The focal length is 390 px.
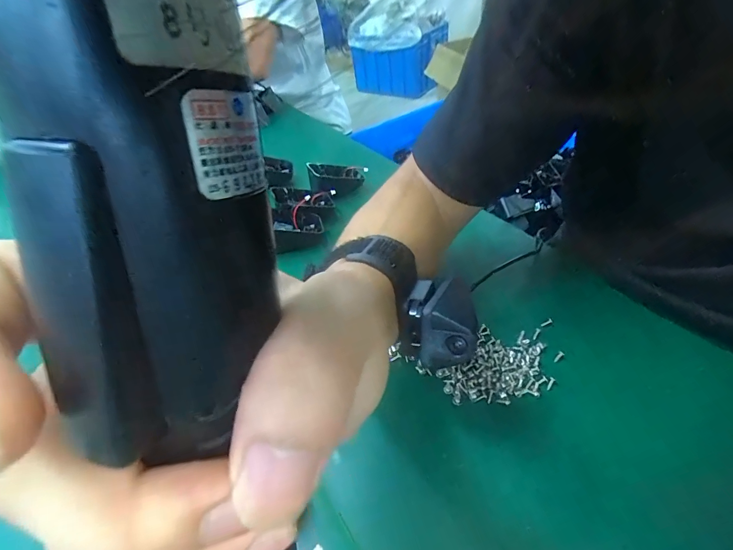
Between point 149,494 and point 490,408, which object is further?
point 490,408

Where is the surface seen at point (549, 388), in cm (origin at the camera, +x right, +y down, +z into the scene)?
(12.7, 7.9, 26.8)

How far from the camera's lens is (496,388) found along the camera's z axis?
0.876 feet

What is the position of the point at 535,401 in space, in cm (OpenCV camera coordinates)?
(11.5, 8.6, 26.2)

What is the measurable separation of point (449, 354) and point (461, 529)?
109 millimetres

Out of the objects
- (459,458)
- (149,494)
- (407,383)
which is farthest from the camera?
(407,383)

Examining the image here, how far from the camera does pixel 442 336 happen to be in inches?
7.76

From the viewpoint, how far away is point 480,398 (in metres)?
0.264

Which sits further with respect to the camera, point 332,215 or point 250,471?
point 332,215

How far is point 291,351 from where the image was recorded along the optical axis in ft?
0.247

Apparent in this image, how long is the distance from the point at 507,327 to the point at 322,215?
241 millimetres

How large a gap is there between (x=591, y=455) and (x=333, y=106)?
98.0 centimetres

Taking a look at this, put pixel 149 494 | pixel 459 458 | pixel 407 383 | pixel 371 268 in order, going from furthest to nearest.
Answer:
1. pixel 407 383
2. pixel 459 458
3. pixel 371 268
4. pixel 149 494

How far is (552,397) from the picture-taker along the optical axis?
265mm

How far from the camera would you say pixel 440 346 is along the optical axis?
0.650 feet

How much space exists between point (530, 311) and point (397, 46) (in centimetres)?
270.2

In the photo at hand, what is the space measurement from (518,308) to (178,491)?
303 mm

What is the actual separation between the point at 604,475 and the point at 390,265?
7.14 inches

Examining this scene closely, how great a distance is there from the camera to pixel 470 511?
228mm

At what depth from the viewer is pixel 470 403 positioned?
0.263 metres

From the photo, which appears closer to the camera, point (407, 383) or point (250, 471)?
point (250, 471)

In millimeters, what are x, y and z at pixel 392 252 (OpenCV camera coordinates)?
(15, -13, 217)

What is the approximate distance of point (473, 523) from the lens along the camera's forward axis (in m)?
0.224
